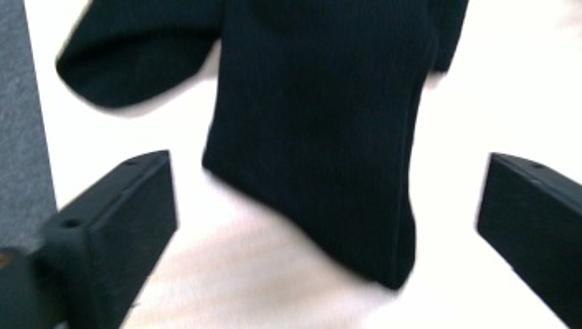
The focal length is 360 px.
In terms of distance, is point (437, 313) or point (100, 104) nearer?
point (437, 313)

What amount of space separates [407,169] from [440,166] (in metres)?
0.015

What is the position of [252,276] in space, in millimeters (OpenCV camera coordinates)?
(-16, 45, 145)

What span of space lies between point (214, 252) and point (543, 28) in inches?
7.40

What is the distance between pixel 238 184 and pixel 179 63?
0.065 m

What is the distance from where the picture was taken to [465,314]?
0.139 metres

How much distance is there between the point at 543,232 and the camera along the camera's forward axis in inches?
2.95

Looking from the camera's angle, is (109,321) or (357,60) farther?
(357,60)

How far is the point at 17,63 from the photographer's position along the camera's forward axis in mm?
908

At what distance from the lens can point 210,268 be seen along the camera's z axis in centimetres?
14.6

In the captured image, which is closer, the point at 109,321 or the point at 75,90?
the point at 109,321

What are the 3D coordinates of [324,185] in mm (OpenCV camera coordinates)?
(15, 9, 152)

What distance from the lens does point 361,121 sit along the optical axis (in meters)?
0.159

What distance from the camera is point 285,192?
0.153 m

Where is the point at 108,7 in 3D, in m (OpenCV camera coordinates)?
(-0.087, -0.075, 0.174)

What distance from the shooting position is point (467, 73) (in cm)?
16.6

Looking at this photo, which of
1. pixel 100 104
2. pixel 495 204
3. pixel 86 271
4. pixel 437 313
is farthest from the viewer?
pixel 100 104

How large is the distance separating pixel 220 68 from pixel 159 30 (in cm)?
3.5

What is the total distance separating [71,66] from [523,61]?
0.697 feet

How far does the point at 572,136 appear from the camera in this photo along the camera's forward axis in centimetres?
15.8

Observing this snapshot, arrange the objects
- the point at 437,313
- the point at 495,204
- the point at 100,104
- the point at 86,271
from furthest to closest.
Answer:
1. the point at 100,104
2. the point at 437,313
3. the point at 495,204
4. the point at 86,271

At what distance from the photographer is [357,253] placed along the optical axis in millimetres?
144

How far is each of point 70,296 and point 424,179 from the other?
0.133m
